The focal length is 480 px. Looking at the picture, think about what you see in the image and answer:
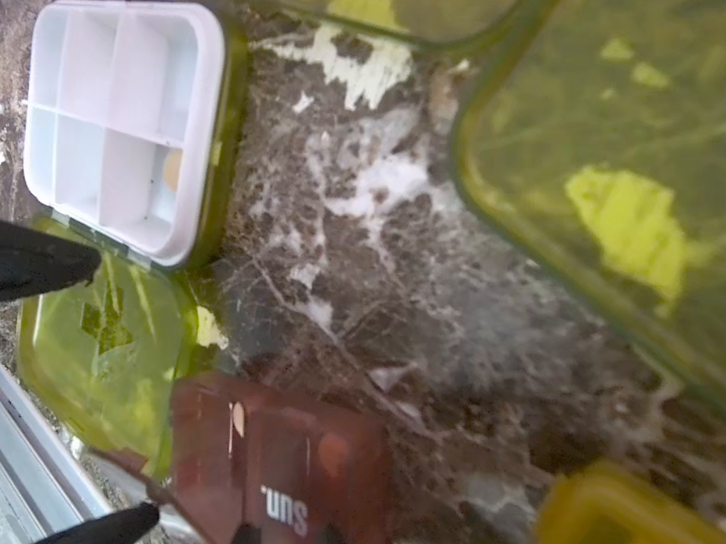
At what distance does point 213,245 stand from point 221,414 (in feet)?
0.16

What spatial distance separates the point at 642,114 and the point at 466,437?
0.216 feet

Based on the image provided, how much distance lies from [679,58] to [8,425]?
0.931 feet

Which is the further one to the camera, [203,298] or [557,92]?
[203,298]

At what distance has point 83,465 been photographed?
0.601ft

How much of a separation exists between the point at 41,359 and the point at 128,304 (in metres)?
0.07

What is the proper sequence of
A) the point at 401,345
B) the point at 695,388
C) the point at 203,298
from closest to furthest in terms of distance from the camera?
the point at 695,388
the point at 401,345
the point at 203,298

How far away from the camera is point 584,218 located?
0.313ft

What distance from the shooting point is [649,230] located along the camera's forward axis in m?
0.09

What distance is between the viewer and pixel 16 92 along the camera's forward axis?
0.632 feet

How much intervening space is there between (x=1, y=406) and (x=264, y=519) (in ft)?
0.66

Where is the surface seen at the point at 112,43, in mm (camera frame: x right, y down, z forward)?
(-76, -64, 134)

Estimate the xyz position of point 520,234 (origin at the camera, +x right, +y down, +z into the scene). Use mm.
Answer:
(29, -7, 99)

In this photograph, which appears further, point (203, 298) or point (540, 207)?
point (203, 298)

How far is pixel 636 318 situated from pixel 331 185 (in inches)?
2.67

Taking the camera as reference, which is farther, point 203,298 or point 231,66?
point 203,298

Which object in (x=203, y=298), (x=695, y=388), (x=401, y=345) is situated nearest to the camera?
(x=695, y=388)

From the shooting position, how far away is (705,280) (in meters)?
0.09

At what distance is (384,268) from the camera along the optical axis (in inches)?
4.54

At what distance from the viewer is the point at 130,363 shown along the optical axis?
16.2 centimetres

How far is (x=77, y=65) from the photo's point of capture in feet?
0.46

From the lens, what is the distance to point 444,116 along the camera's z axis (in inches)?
4.21

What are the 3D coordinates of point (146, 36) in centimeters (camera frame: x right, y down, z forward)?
(-6.1, -6.1, 12.6)
